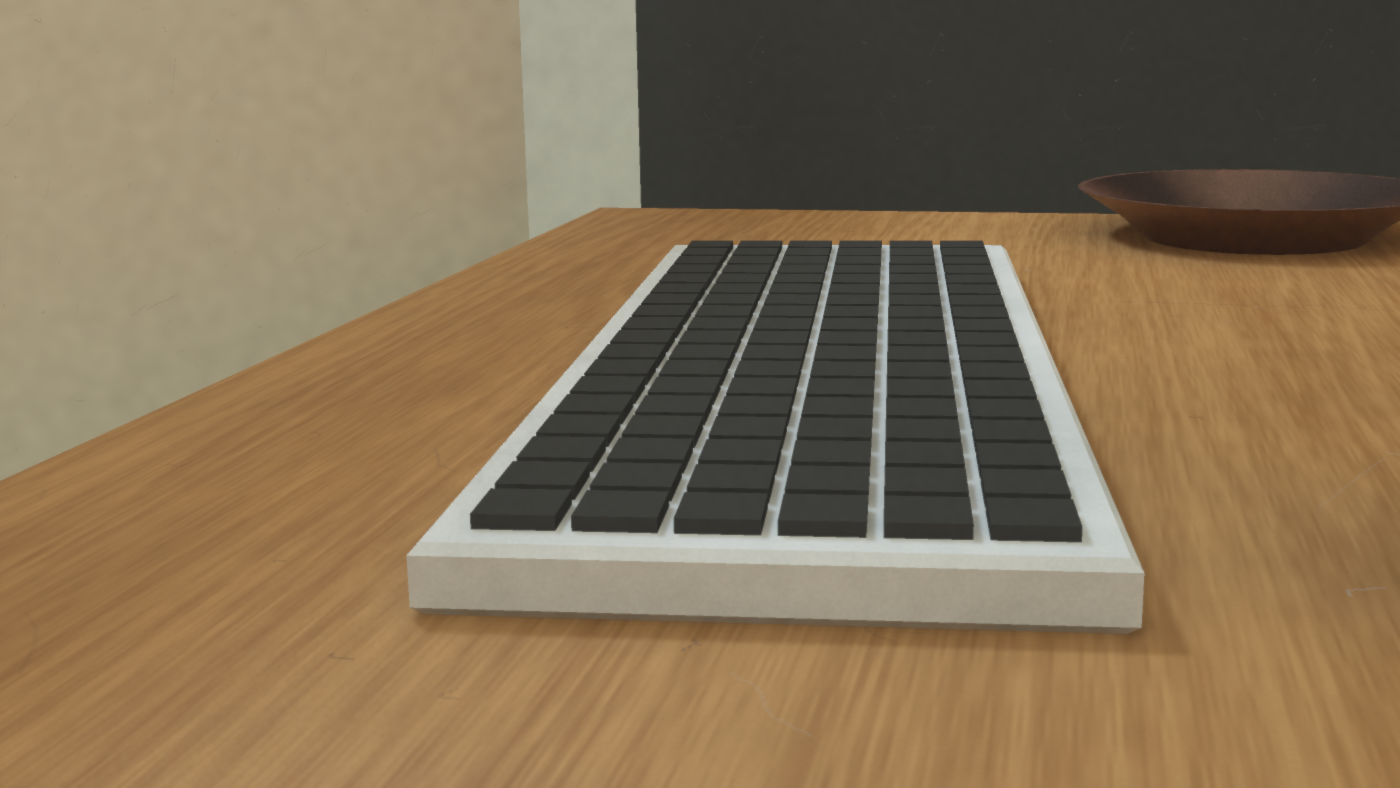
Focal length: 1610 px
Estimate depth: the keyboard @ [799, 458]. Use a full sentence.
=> The distance from the camera to the keyboard @ [799, 458] is 330mm.
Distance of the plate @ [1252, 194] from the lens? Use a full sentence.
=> From the viewpoint of this photo, the plate @ [1252, 194] is 767mm away.
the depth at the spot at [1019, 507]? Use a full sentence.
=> The distance between the lens and the spot at [1019, 507] is 297mm.
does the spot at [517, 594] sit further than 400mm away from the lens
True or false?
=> false
